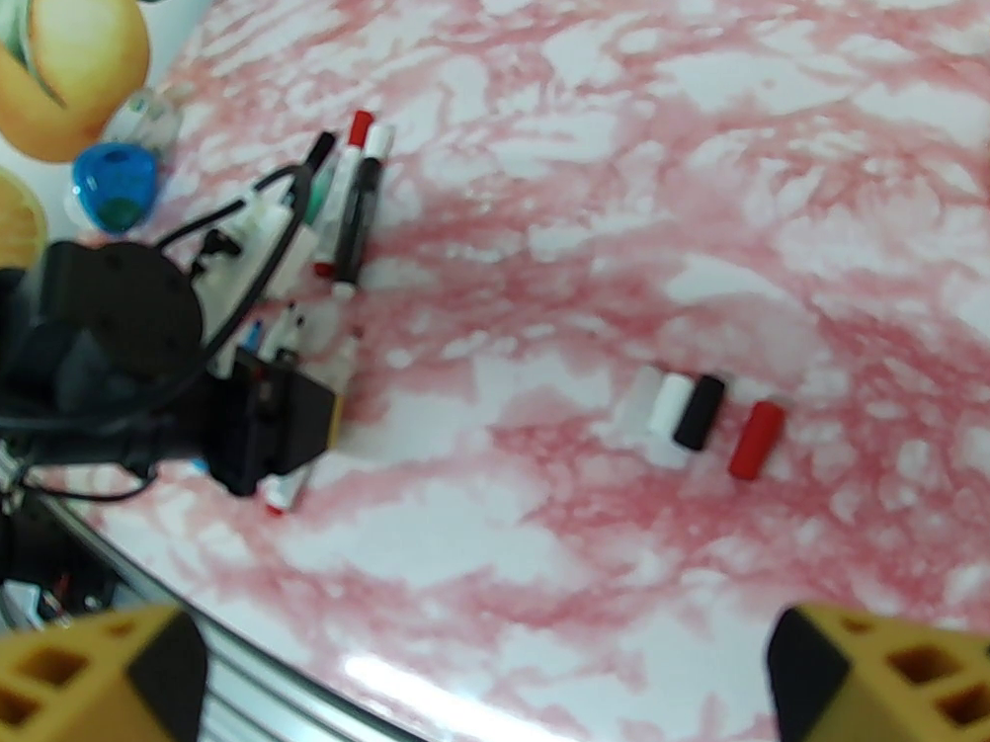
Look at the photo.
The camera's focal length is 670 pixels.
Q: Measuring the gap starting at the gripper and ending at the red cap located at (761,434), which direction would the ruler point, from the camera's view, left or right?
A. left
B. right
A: B
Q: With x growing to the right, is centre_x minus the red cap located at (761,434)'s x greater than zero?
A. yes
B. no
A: B
